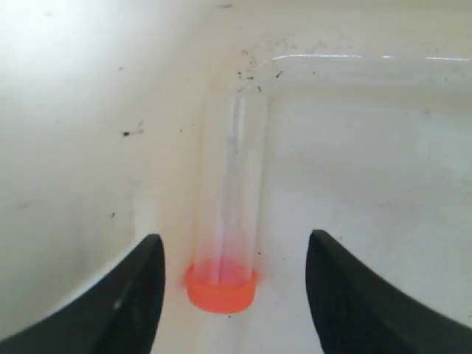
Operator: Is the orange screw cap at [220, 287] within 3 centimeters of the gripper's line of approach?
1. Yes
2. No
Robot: 2
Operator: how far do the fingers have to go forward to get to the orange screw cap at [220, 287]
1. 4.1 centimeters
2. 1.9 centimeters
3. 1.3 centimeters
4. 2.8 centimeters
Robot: 1
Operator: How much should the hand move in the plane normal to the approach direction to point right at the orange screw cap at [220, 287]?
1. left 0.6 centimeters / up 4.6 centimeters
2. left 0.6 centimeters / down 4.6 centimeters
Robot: 2
